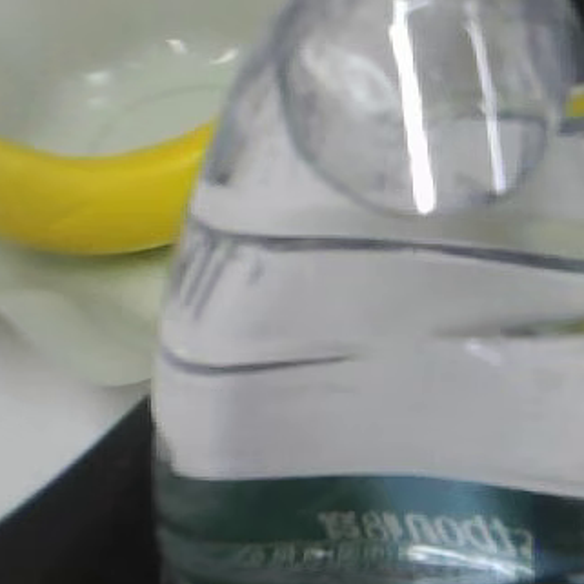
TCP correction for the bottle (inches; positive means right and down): (+0, -1)
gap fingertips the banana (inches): 8
